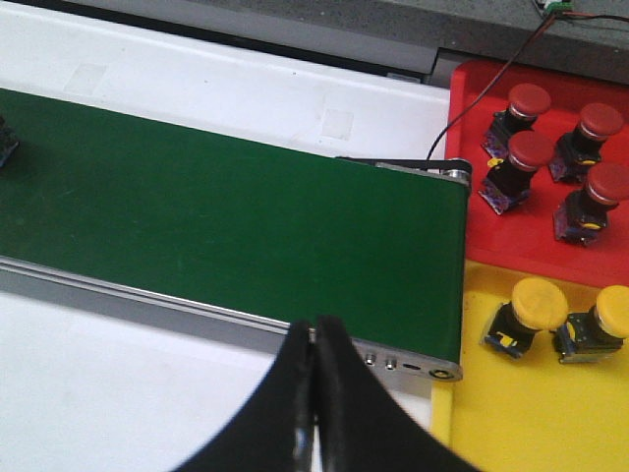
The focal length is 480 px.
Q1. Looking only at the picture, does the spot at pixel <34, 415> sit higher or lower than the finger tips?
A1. Lower

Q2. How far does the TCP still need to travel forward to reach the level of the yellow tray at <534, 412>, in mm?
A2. About 195 mm

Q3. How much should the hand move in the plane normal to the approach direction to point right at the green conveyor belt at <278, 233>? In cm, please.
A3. 2.9 cm left, 6.1 cm down

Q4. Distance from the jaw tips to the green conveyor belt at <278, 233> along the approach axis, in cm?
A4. About 23.5 cm

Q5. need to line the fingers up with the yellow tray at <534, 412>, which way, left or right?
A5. Right

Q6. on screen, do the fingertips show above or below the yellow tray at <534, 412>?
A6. Above

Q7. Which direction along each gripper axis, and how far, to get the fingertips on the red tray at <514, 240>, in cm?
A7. 18.1 cm right, 9.9 cm down, 31.6 cm forward

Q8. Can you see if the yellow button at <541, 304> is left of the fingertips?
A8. No

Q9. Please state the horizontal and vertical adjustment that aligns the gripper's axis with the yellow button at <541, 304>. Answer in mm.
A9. 151 mm right, 95 mm down

